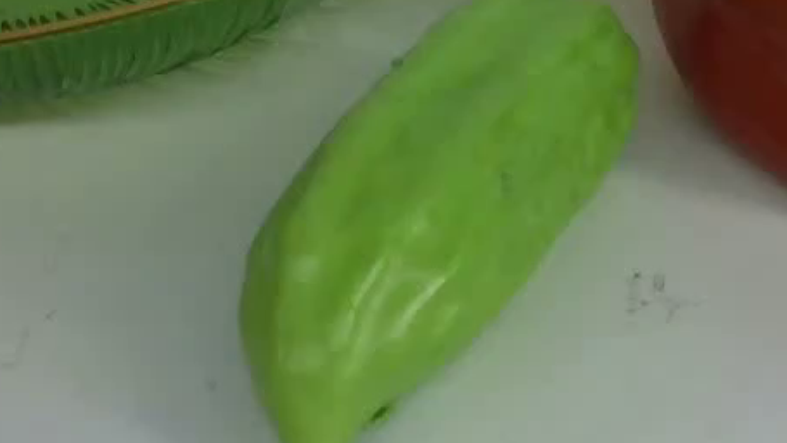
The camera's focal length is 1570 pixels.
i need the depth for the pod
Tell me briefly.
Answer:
Approximately 27.6 cm.
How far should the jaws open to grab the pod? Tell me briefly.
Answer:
4.5 cm wide.
